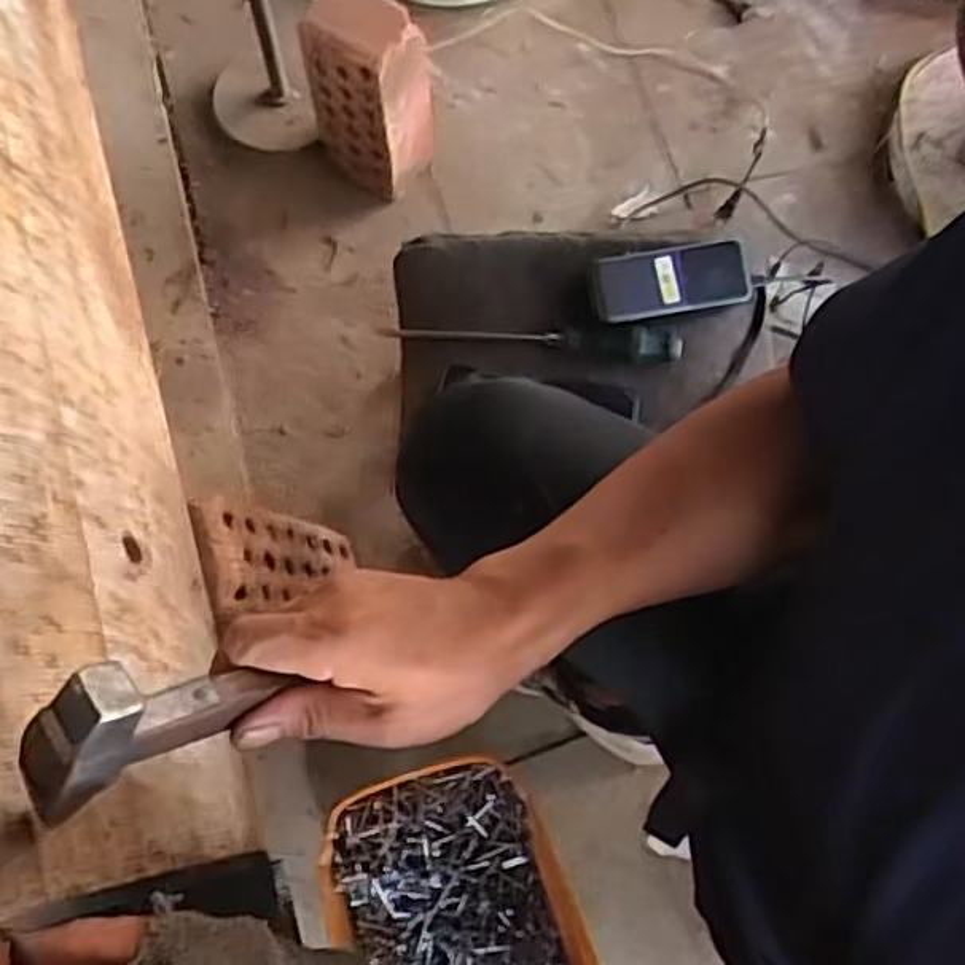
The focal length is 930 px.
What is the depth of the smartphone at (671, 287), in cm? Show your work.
Edges: (592, 295), (748, 270)
True size across the view ≈ 13.2 cm
Apparent size = sqrt((748 - 592)^2 + (295 - 270)^2) = 158 px
Distance = focal length * true size / apparent size = 930 * 13.2 / 158 = 77.7 cm
